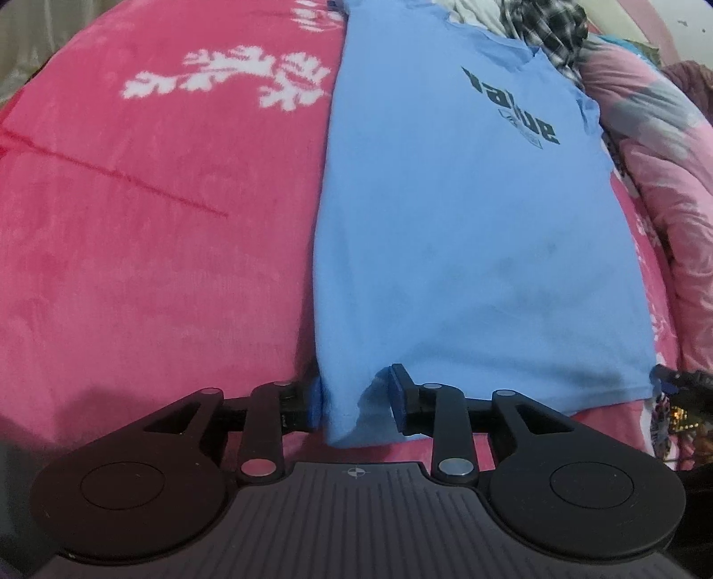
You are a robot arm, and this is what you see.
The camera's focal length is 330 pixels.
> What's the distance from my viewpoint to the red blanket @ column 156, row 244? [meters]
0.121
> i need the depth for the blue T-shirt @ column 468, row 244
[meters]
0.190
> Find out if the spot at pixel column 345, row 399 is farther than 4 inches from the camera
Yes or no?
yes
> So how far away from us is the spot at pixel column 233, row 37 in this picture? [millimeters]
173
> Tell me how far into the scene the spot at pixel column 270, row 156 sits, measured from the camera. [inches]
6.2
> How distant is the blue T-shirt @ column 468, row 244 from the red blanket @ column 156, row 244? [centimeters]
16.4
